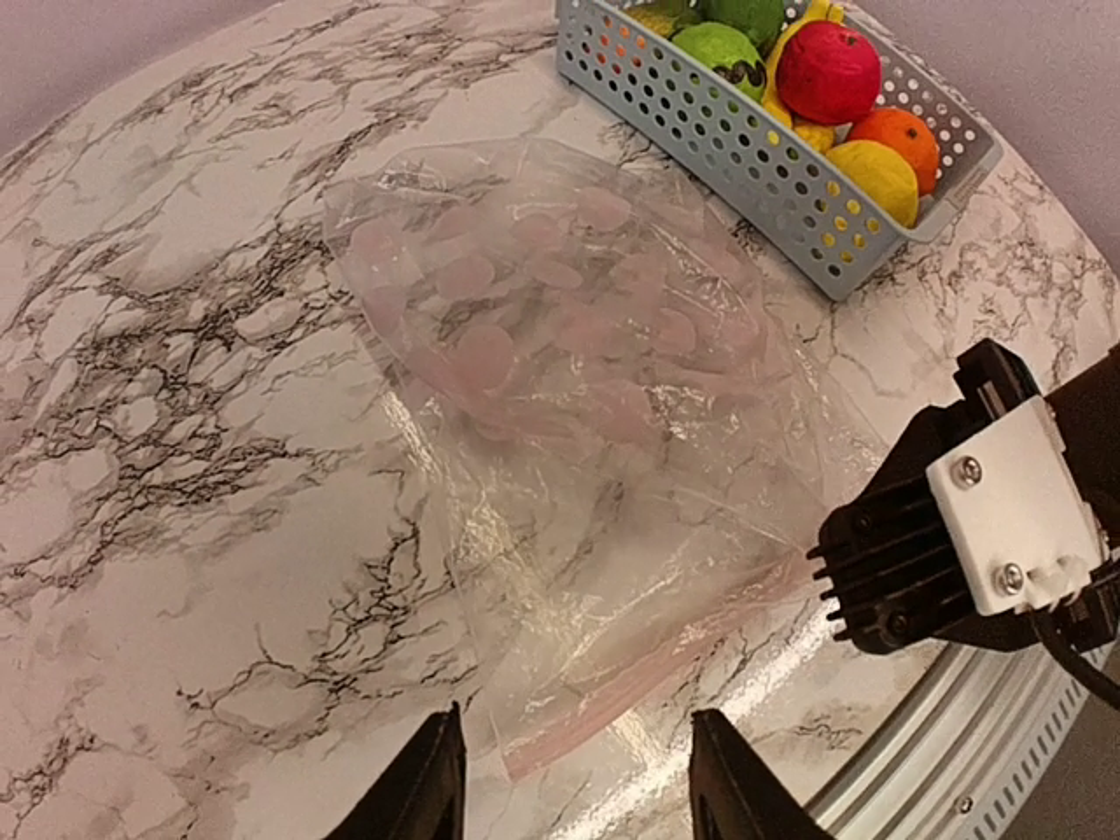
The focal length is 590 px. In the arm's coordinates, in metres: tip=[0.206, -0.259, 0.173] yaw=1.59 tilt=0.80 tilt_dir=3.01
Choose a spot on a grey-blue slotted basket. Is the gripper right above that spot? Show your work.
Grey-blue slotted basket: pixel (735, 147)
Going straight down, the gripper lands at: (522, 680)
Error right in the image ~ 0.118 m
Error up in the image ~ 0.285 m
Image right, in the arm's axes = (cos(yaw), sin(yaw)) = (cos(1.59), sin(1.59)) = (-0.019, 1.000)
Image up, in the arm's axes = (-sin(yaw), cos(yaw)) = (-1.000, -0.019)
Move = error right * image right + error up * image up = 0.118 * (-0.019, 1.000) + 0.285 * (-1.000, -0.019) = (-0.287, 0.113) m
New position = tip + move = (0.206, -0.259) + (-0.287, 0.113) = (-0.081, -0.146) m
Length of the move = sqrt((-0.287)**2 + 0.113**2) = 0.308 m
Lined up (within 0.02 m)? 0.308 >= 0.02, so no
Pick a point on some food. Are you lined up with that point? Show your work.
Food: pixel (826, 72)
Going straight down, the gripper lands at: (522, 680)
Error right in the image ~ 0.186 m
Error up in the image ~ 0.345 m
Image right, in the arm's axes = (cos(yaw), sin(yaw)) = (cos(1.59), sin(1.59)) = (-0.019, 1.000)
Image up, in the arm's axes = (-sin(yaw), cos(yaw)) = (-1.000, -0.019)
Move = error right * image right + error up * image up = 0.186 * (-0.019, 1.000) + 0.345 * (-1.000, -0.019) = (-0.349, 0.179) m
New position = tip + move = (0.206, -0.259) + (-0.349, 0.179) = (-0.143, -0.080) m
Length of the move = sqrt((-0.349)**2 + 0.179**2) = 0.392 m
Lined up (within 0.02 m)? 0.392 >= 0.02, so no
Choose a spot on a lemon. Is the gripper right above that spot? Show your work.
Lemon: pixel (870, 175)
Going straight down, the gripper lands at: (522, 680)
Error right in the image ~ 0.200 m
Error up in the image ~ 0.266 m
Image right, in the arm's axes = (cos(yaw), sin(yaw)) = (cos(1.59), sin(1.59)) = (-0.019, 1.000)
Image up, in the arm's axes = (-sin(yaw), cos(yaw)) = (-1.000, -0.019)
Move = error right * image right + error up * image up = 0.200 * (-0.019, 1.000) + 0.266 * (-1.000, -0.019) = (-0.270, 0.195) m
New position = tip + move = (0.206, -0.259) + (-0.270, 0.195) = (-0.064, -0.064) m
Length of the move = sqrt((-0.270)**2 + 0.195**2) = 0.333 m
Lined up (within 0.02 m)? 0.333 >= 0.02, so no
